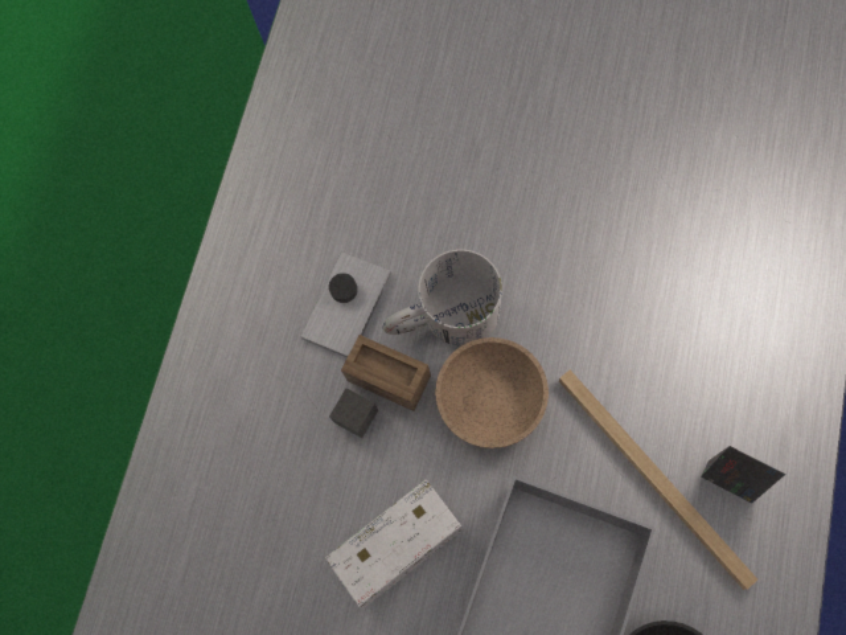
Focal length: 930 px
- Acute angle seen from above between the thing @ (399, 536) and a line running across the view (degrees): 37°
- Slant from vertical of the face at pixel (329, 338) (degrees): 90°
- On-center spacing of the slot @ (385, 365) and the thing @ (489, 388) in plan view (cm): 9.4 centimeters
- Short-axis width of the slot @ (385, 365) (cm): 1.8 centimeters
